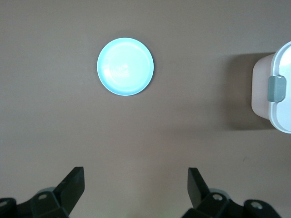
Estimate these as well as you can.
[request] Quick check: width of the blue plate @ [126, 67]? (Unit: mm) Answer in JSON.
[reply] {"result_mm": 185}
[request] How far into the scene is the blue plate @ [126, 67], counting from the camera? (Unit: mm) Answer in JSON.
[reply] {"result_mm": 583}
